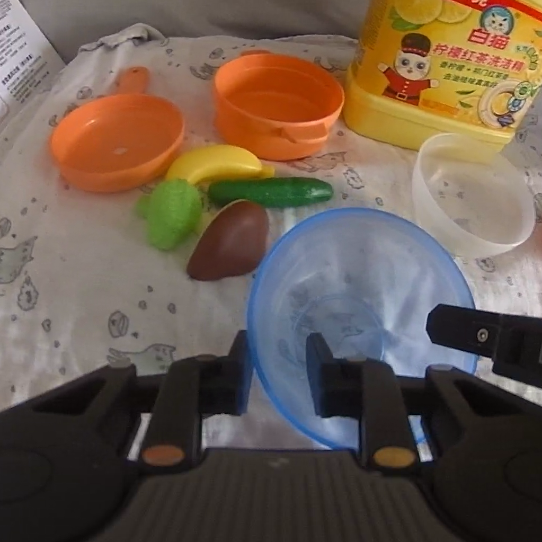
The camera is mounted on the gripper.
[request] Up or down in the image: which way must the translucent blue plastic bowl near (359, 309) move to reach the shallow orange plastic pan near (115, 142)?
[reply] up
[request] Keeping the translucent blue plastic bowl near (359, 309) where it is, which way must the shallow orange plastic pan near (115, 142) be moved to reach it, right or left?
[reply] right
[request] Which way must the green toy vegetable move to be centred horizontally in the photo, right or left?
[reply] right
[request] Is the green toy vegetable narrow enough for the fingers, given they open to 9 centimeters?
[reply] yes
